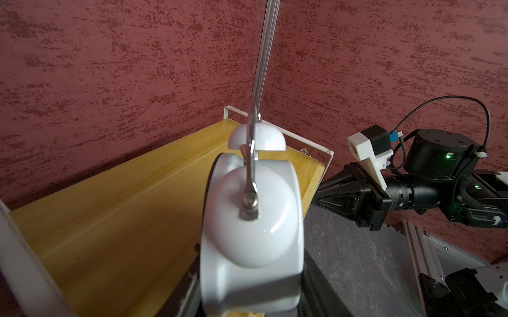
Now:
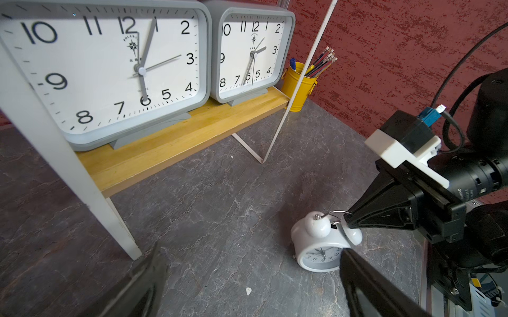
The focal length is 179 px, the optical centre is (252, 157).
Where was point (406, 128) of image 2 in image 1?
moved
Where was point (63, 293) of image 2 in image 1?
out of view
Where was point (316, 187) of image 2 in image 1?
hidden
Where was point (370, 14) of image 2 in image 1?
[326, 114]
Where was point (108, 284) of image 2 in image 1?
out of view
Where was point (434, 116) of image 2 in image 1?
moved
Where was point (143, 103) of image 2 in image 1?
out of view
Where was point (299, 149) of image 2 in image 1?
hidden
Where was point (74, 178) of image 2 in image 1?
out of view
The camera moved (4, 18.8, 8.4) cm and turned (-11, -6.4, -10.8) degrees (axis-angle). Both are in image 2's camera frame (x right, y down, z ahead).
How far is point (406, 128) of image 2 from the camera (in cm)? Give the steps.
Match in image 1: it moved, so can't triangulate
Depth: about 17.0 cm
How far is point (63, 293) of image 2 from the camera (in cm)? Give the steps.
Match in image 1: out of view, so can't triangulate
Depth: about 21.1 cm
